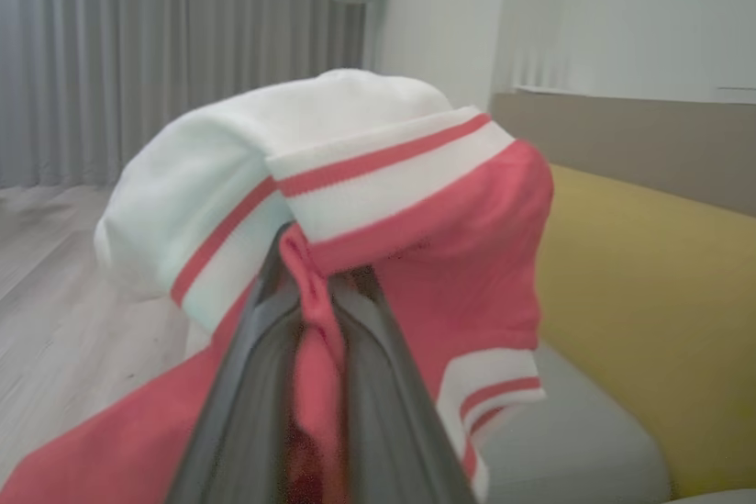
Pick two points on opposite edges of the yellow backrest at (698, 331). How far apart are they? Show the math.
Physical size ≈ 43.8 cm
Opposite edges: (665, 457), (731, 212)
Apparent size = √((731 − 665)² + (457 − 212)²) = 254 px
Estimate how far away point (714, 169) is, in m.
0.958
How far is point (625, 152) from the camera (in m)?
1.190
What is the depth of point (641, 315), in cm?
79.1
